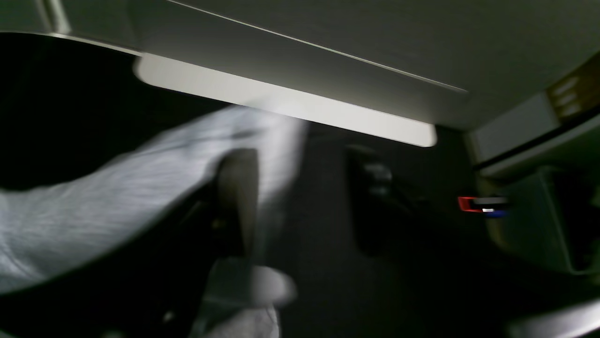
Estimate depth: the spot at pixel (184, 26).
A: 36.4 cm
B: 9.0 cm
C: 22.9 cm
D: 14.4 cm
A: 36.4 cm
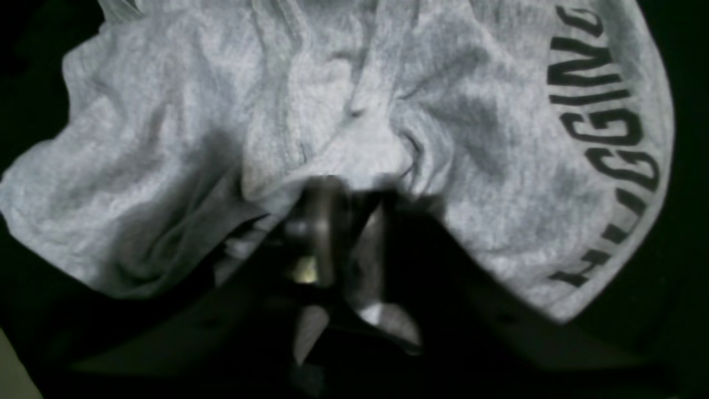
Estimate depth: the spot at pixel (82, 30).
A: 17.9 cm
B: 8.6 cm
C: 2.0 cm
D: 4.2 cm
A: 17.9 cm
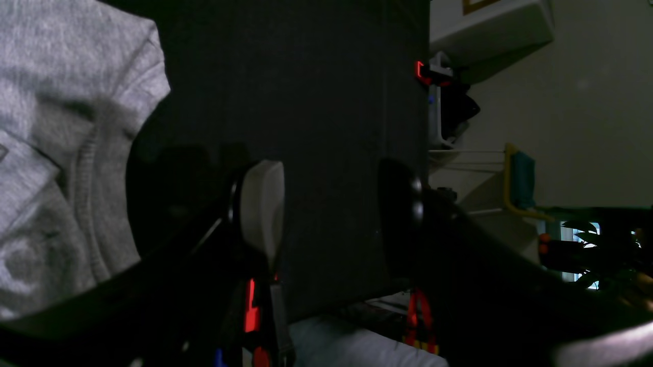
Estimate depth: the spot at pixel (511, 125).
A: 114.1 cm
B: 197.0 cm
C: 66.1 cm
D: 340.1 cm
B: 197.0 cm
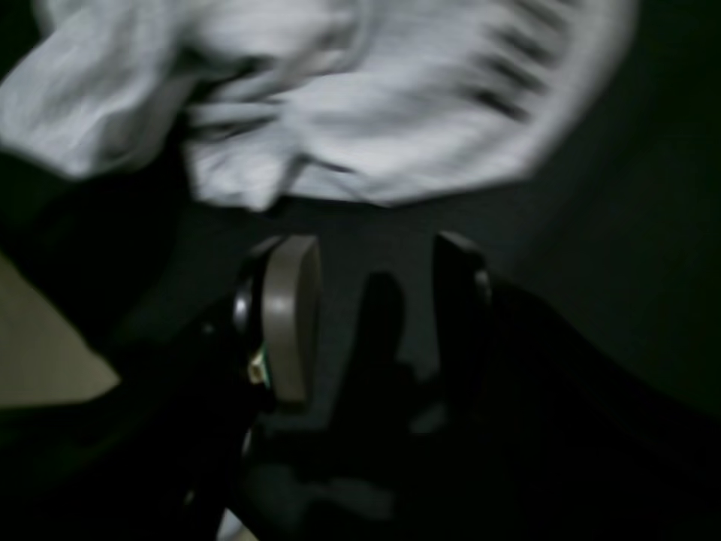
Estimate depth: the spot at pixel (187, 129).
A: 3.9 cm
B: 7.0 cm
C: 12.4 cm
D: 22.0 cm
D: 22.0 cm
